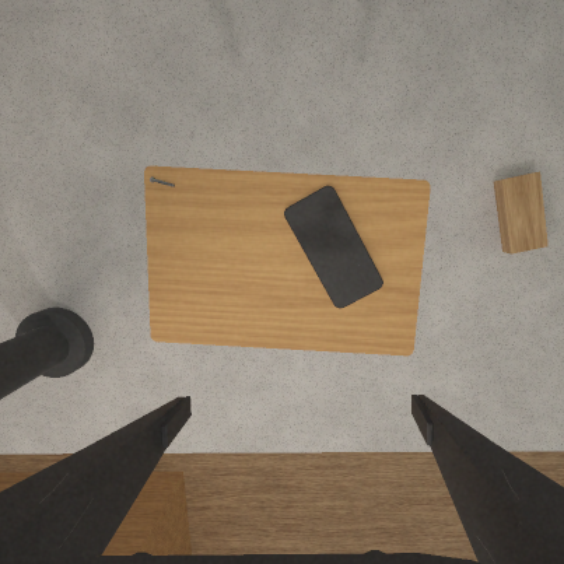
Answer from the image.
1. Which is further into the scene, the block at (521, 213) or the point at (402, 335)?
The point at (402, 335).
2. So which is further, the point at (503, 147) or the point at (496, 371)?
The point at (496, 371).
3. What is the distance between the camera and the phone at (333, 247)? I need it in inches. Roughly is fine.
About 16 inches.
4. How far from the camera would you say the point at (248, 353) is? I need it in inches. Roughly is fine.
About 19 inches.
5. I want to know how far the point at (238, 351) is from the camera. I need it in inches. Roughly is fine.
About 19 inches.
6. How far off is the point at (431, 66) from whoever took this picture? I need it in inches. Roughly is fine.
About 14 inches.
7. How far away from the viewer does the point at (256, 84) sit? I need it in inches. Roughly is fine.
About 16 inches.
